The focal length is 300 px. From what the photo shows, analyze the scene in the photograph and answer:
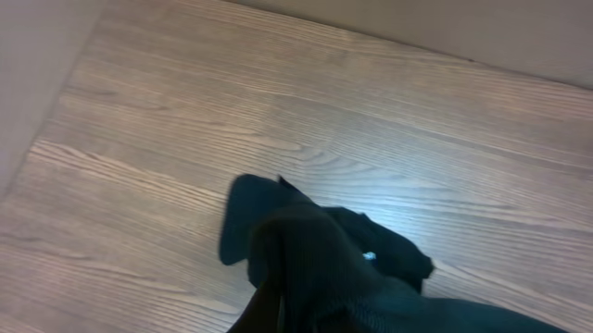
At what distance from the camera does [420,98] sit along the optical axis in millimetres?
549

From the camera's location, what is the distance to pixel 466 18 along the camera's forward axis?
1.542ft

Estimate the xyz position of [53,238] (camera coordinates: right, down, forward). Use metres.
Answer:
(-0.410, 0.118, 0.498)

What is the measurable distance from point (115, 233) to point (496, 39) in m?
0.713

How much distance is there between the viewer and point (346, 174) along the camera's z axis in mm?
517

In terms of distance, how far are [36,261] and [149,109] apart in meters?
0.311

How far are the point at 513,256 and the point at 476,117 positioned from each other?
0.800 ft

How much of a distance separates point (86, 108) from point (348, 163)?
19.41 inches

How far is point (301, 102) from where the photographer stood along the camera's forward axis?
55.1cm

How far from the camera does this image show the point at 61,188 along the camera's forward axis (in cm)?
51.9

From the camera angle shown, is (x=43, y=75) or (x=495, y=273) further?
(x=43, y=75)

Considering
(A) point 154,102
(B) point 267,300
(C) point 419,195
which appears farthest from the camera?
(A) point 154,102

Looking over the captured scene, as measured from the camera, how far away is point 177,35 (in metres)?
0.590

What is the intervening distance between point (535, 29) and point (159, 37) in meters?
0.649

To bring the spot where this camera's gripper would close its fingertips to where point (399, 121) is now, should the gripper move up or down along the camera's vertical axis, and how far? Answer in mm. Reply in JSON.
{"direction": "up", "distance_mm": 116}

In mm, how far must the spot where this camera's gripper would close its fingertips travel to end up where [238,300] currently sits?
425

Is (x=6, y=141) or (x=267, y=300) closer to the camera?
(x=267, y=300)

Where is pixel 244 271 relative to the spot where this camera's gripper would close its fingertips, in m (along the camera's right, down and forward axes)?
(-0.085, 0.133, 0.386)

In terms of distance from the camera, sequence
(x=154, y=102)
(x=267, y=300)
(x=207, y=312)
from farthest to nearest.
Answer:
(x=154, y=102)
(x=207, y=312)
(x=267, y=300)

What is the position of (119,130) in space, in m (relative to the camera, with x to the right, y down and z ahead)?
(-0.325, -0.067, 0.543)

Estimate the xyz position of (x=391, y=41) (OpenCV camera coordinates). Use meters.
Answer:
(0.181, -0.245, 0.579)

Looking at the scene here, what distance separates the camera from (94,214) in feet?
1.664

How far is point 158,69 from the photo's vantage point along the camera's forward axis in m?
0.572

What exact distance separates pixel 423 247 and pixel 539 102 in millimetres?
349

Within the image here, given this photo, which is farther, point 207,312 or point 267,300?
point 207,312

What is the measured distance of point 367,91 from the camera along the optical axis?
0.555 meters

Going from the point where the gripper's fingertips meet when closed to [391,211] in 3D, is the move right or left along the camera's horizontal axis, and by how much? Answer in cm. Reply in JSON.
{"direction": "right", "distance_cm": 15.7}
